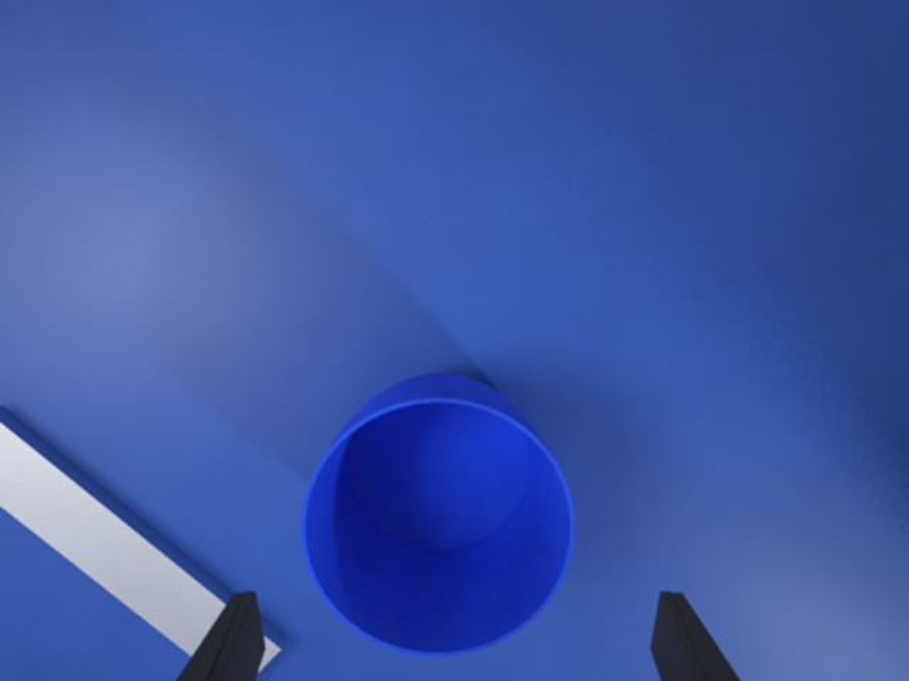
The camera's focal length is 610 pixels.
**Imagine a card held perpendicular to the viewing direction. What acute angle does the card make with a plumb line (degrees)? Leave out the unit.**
82

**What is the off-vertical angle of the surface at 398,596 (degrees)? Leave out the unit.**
3

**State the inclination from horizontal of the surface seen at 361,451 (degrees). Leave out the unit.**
0

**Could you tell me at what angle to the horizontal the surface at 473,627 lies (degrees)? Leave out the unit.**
89

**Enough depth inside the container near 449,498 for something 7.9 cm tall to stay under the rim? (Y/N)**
N

